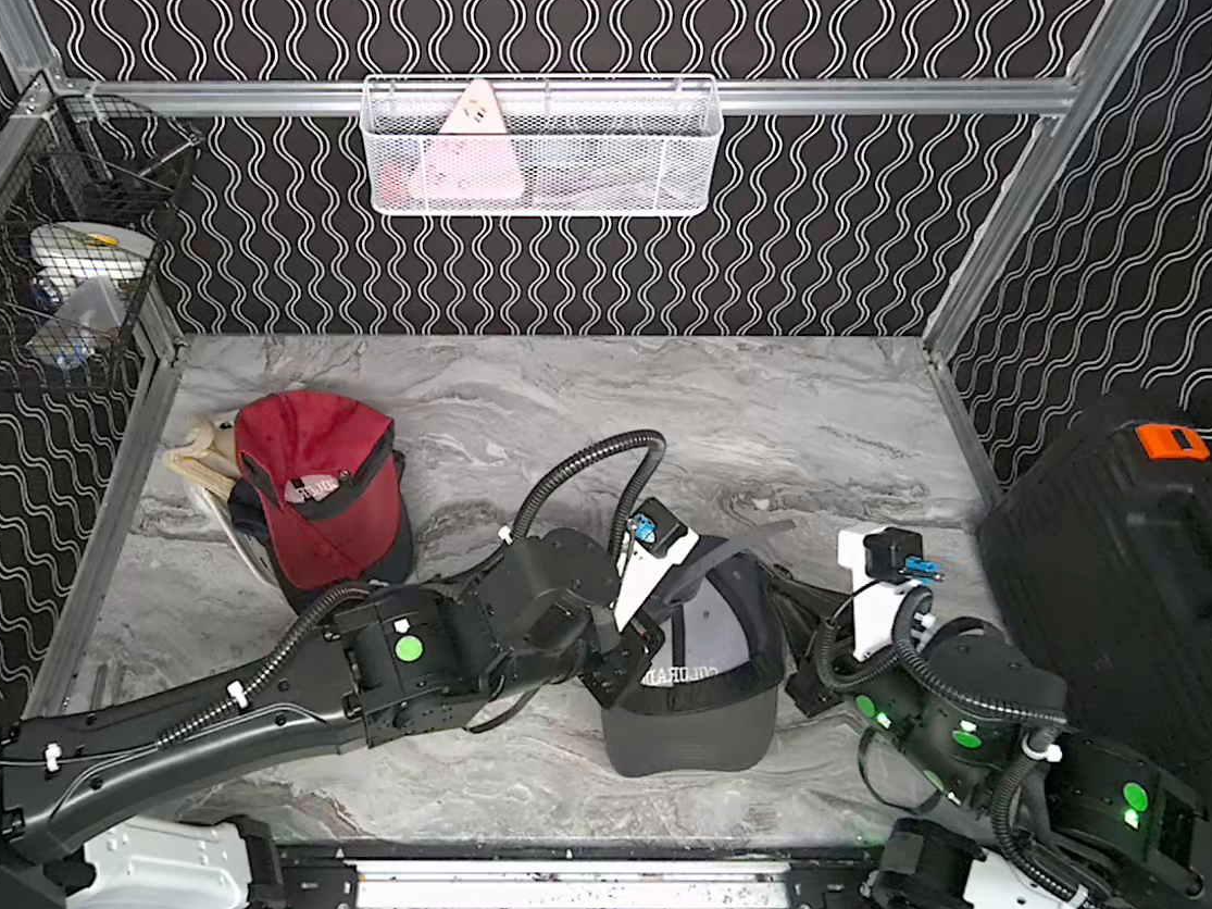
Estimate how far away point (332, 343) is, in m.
1.234
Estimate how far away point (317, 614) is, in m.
0.466
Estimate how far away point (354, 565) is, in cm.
93.7
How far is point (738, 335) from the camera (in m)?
1.272
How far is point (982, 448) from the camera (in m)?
1.170
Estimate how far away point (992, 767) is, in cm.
48.9
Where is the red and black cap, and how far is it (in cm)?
(322, 477), 95.3 cm
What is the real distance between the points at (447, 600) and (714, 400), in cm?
73.9
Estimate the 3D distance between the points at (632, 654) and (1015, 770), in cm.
23.1
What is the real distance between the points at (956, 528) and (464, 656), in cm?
78.9
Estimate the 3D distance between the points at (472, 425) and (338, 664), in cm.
68.2
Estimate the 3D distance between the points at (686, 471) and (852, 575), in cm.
52.0
